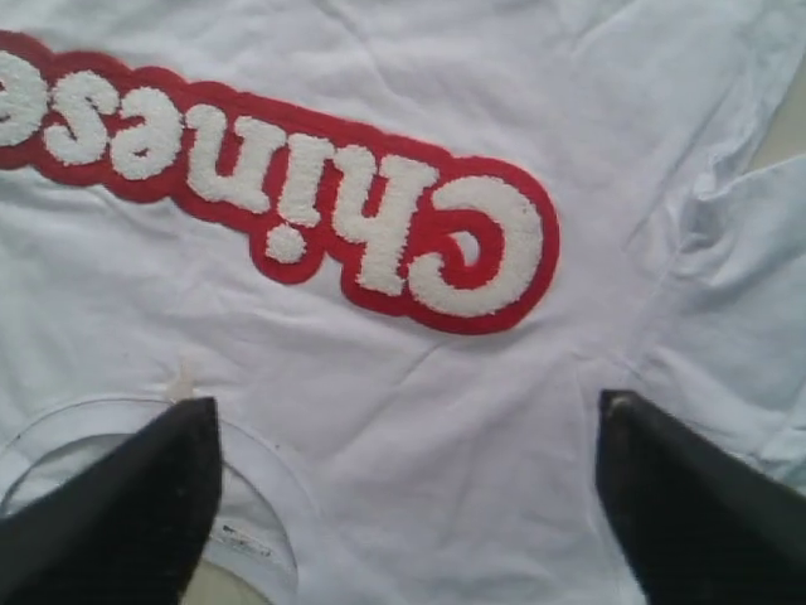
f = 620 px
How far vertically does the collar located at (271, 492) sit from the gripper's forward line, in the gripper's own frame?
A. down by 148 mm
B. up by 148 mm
A

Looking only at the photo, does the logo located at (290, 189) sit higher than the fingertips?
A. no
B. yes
B

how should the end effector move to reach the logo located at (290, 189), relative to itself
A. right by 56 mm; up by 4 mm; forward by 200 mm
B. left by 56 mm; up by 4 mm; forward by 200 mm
B

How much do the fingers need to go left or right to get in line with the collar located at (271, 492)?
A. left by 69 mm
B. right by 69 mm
A

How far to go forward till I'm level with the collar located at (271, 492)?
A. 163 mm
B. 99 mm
A

